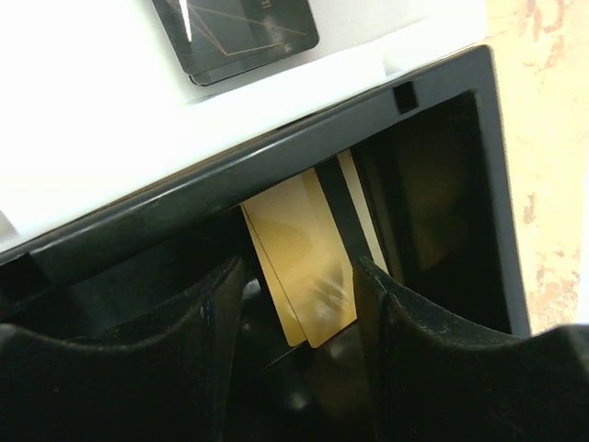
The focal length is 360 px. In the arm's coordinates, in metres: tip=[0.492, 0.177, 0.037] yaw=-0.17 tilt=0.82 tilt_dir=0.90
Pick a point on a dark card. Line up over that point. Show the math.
Dark card: pixel (222, 39)
Where the gripper would land: (283, 255)
Error right in the picture: about -0.026 m
Error up in the picture: about 0.086 m
Picture right, in the arm's axes = (cos(yaw), sin(yaw)) = (cos(-0.17), sin(-0.17)) = (0.986, -0.169)
Picture up, in the arm's axes = (-sin(yaw), cos(yaw)) = (0.169, 0.986)
Move = error right * picture right + error up * picture up = -0.026 * (0.986, -0.169) + 0.086 * (0.169, 0.986) = (-0.011, 0.089) m
Target = tip + move = (0.492, 0.177) + (-0.011, 0.089) = (0.481, 0.266) m
Length of the move = sqrt((-0.011)^2 + 0.089^2) = 0.090 m
Lined up before moving (within 0.02 m)? 0.090 >= 0.02, so no
